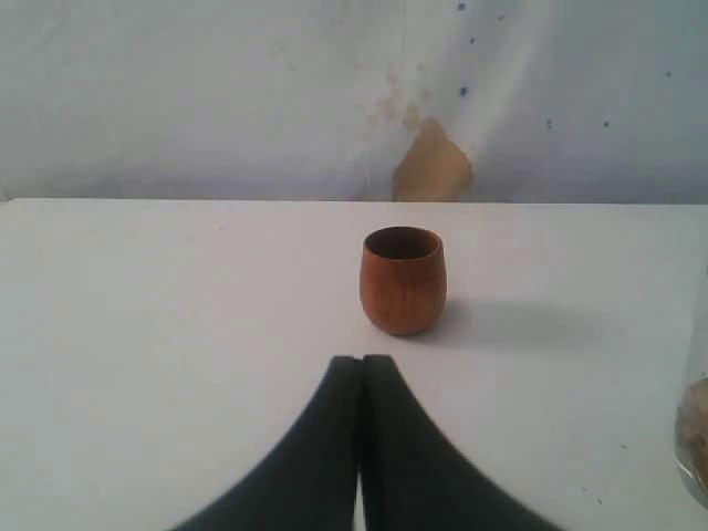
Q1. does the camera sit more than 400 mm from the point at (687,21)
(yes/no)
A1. Yes

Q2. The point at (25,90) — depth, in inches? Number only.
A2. 30.1

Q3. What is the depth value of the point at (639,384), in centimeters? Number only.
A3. 39.3

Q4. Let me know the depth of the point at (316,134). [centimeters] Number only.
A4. 75.6

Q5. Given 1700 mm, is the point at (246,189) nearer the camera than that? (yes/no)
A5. Yes

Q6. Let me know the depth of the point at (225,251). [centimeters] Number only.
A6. 62.4

